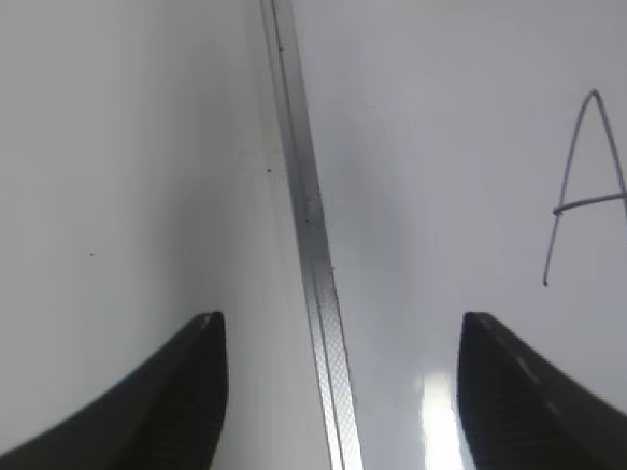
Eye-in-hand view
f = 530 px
1. I want to know how far the surface at 309,0 is from the camera.
a. 14.7 cm b. 67.8 cm c. 31.6 cm d. 6.8 cm
c
2. Tell me the distance between the surface at 309,0 and the surface at 545,136.
a. 29.0 cm b. 16.1 cm c. 8.9 cm d. 4.9 cm
b
3. Depth reading at the surface at 504,70?
a. 53.1 cm b. 30.4 cm
b
4. distance camera the surface at 547,442
a. 7.5 cm b. 3.5 cm
a
5. Is it more than 20 cm from the camera to the surface at 587,161?
a. No b. Yes
b
